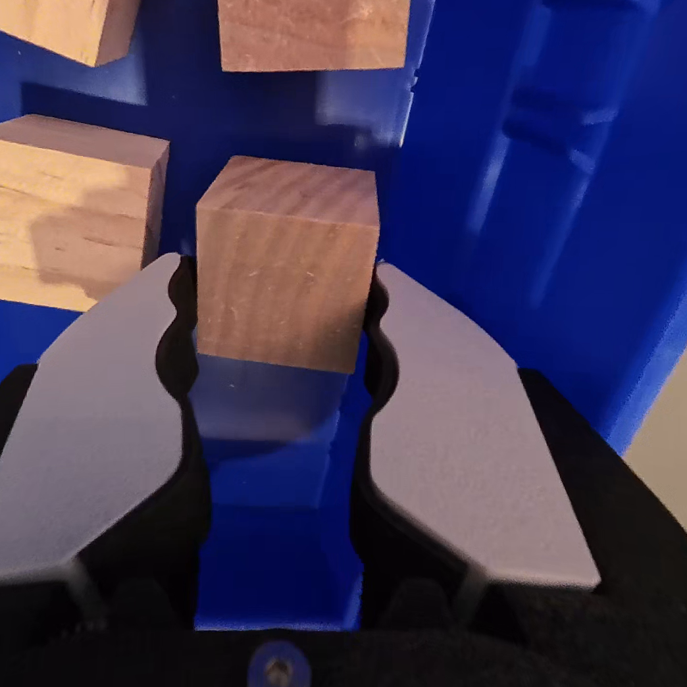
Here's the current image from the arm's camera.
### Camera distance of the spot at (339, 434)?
20.8 centimetres

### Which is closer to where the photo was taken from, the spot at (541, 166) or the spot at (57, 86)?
the spot at (541, 166)

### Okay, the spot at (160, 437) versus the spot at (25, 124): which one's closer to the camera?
the spot at (160, 437)

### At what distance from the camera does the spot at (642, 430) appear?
24.5 centimetres

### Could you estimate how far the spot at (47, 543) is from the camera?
6.1 centimetres

